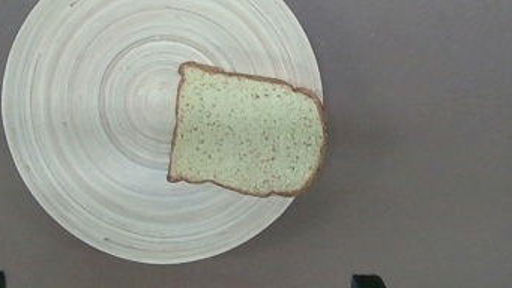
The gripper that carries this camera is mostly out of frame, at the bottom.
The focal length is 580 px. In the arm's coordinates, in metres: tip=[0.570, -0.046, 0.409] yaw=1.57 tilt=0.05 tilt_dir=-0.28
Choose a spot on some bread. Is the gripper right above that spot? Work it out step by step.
Bread: at (246, 134)
Where the gripper would land: (212, 78)
Offset right in the image: about 0.031 m
Offset up in the image: about -0.052 m
Image right, in the arm's axes = (cos(yaw), sin(yaw)) = (cos(1.57), sin(1.57)) = (0.001, 1.000)
Image up, in the arm's axes = (-sin(yaw), cos(yaw)) = (-1.000, 0.001)
Move = offset right * image right + offset up * image up = 0.031 * (0.001, 1.000) + (-0.052) * (-1.000, 0.001) = (0.052, 0.031) m
New position = tip + move = (0.570, -0.046) + (0.052, 0.031) = (0.622, -0.015) m
Distance to move = sqrt(0.052^2 + 0.031^2) = 0.061 m
Lined up (within 0.02 m)? 0.061 >= 0.02, so no
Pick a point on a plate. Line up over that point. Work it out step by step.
Plate: at (93, 105)
Where the gripper would land: (212, 78)
Offset right in the image: about -0.116 m
Offset up in the image: about -0.028 m
Image right, in the arm's axes = (cos(yaw), sin(yaw)) = (cos(1.57), sin(1.57)) = (0.001, 1.000)
Image up, in the arm's axes = (-sin(yaw), cos(yaw)) = (-1.000, 0.001)
Move = offset right * image right + offset up * image up = -0.116 * (0.001, 1.000) + (-0.028) * (-1.000, 0.001) = (0.028, -0.116) m
New position = tip + move = (0.570, -0.046) + (0.028, -0.116) = (0.598, -0.162) m
Distance to move = sqrt(0.028^2 + (-0.116)^2) = 0.119 m
Already lined up (within 0.02 m)? 0.119 >= 0.02, so no
